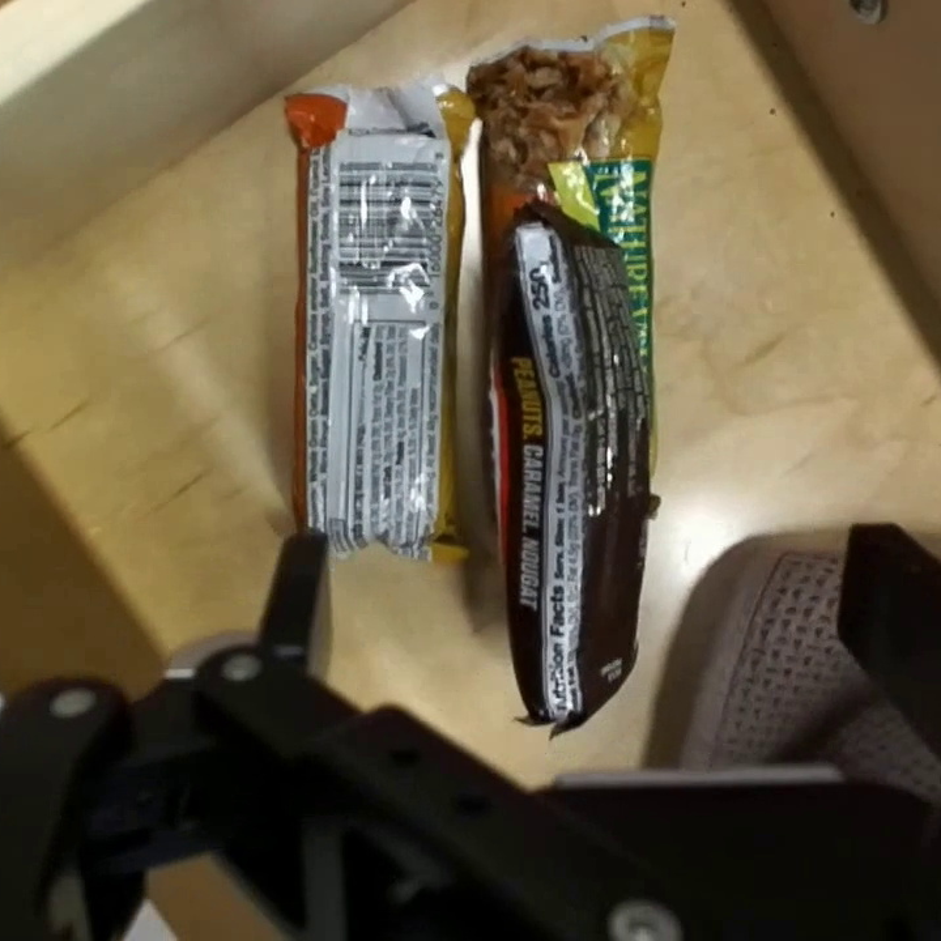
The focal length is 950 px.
1. Before I go further, how long is the brown candy bar located at 574,484 in cm?
Probably 12 centimeters.
2. How wide is the brown candy bar located at 574,484, for grasping purposes in cm?
4 centimeters or so.
3. How far into the scene is the brown candy bar located at 574,484, counting from the camera in cm?
Looks like 21 centimeters.
